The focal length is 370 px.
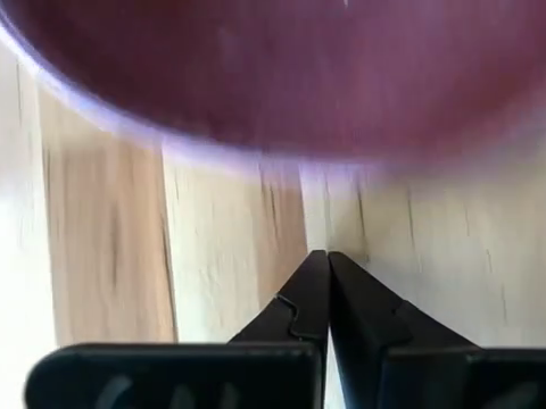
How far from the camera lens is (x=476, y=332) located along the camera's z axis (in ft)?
0.30

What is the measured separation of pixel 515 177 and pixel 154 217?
0.332 feet

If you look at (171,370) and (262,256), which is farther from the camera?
(262,256)

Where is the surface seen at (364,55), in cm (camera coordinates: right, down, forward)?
(2.5, -4.0, 9.8)

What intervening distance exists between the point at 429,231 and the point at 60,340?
11.6 centimetres

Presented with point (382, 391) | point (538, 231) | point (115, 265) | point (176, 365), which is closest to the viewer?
point (176, 365)

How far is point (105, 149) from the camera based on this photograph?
0.381 feet

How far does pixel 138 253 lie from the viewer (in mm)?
114

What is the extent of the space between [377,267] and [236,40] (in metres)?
0.07

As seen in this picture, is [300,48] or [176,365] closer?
[176,365]

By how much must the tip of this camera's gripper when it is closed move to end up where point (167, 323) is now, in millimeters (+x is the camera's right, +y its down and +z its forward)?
(-49, 15, 3)

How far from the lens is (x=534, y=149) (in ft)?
0.29

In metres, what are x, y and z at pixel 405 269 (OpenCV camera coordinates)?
(0.036, 0.018, 0.097)

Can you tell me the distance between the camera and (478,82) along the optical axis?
90mm

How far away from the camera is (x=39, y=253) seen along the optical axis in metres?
0.12

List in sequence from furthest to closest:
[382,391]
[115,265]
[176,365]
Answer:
[115,265]
[382,391]
[176,365]

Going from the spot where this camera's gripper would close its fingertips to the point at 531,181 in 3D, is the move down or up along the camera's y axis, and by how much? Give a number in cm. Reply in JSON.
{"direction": "up", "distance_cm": 2.6}

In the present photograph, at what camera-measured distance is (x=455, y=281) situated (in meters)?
0.09

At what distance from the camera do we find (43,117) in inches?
4.78

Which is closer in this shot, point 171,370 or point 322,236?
point 171,370

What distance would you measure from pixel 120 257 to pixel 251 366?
0.09m

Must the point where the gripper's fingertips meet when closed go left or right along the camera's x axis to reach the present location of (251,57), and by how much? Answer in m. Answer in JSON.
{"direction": "left", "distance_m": 0.024}

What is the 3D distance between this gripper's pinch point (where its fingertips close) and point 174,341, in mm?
52

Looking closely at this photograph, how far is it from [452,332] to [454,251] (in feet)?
0.13

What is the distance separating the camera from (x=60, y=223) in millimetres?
120

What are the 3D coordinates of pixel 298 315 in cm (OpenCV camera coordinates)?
(0.5, 2.0, 6.7)
